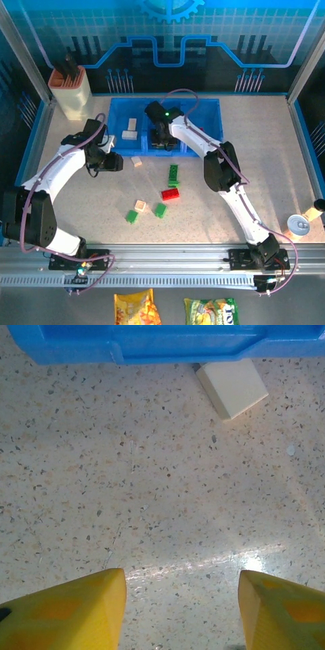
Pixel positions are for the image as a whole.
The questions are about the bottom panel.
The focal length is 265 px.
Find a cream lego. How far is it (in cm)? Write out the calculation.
Pixel: (232, 387)
Edge pixels: (208, 396), (256, 369)
Size in the image = √((256 − 208)² + (396 − 369)²) = 55 px
Real size ≈ 3.5 cm
Distance = focal length × real size ÷ size in the image = 265 × 3.5 ÷ 55 = 16.9 cm
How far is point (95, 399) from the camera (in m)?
0.17
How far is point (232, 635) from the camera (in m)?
0.22
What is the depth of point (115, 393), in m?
0.17
